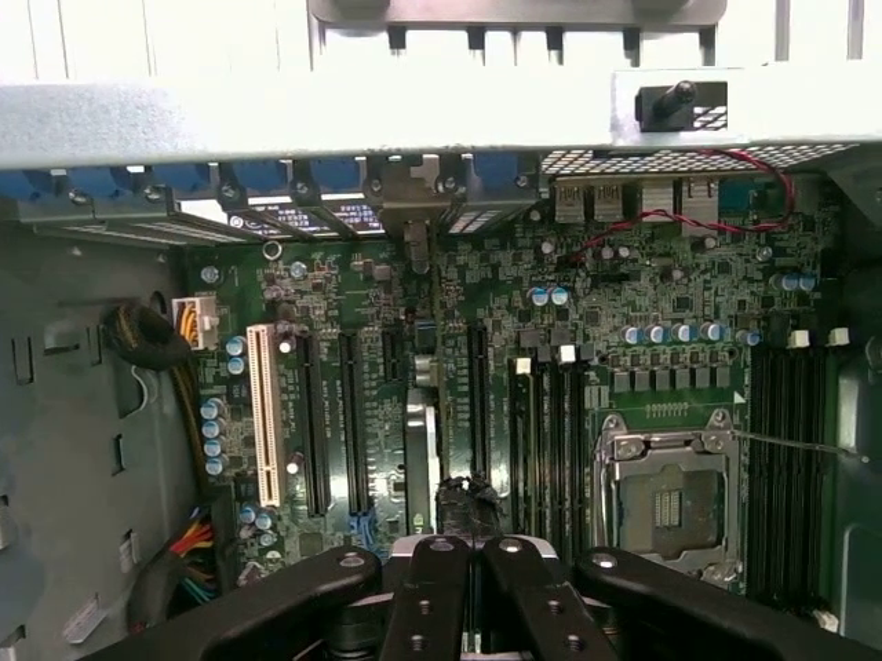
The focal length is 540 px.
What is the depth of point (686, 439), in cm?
27.3
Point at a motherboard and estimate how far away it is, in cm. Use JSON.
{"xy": [565, 372], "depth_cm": 26.4}
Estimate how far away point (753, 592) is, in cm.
28.3
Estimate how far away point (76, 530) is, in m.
0.178
